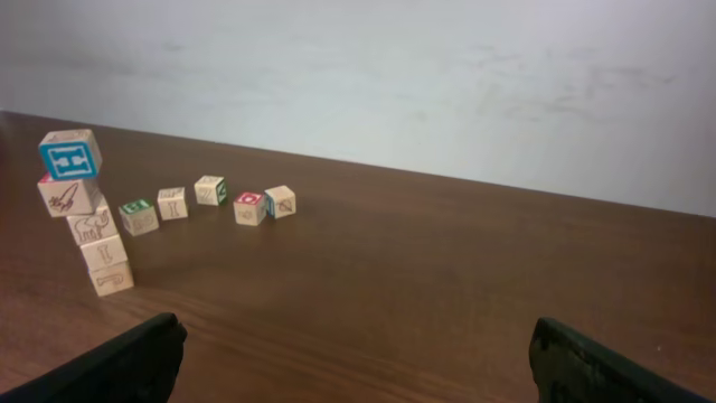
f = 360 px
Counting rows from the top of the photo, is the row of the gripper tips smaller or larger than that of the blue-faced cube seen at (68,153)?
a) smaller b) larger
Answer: b
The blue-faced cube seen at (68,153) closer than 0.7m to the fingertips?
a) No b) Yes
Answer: b
